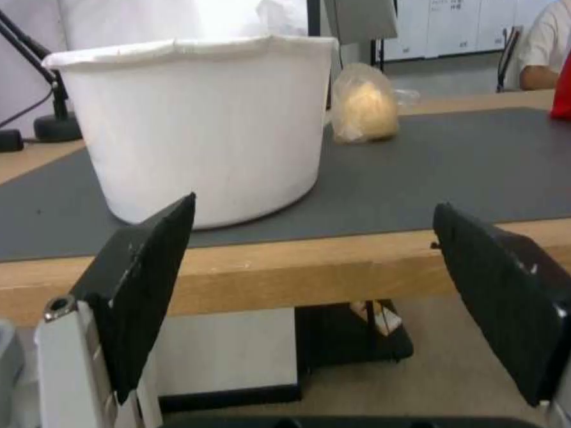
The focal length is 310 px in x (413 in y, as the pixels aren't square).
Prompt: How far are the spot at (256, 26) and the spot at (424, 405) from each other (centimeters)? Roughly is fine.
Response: 103

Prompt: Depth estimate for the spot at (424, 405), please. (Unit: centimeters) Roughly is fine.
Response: 103

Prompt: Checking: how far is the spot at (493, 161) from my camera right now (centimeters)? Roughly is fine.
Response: 32

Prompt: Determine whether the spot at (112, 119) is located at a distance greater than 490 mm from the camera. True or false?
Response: false

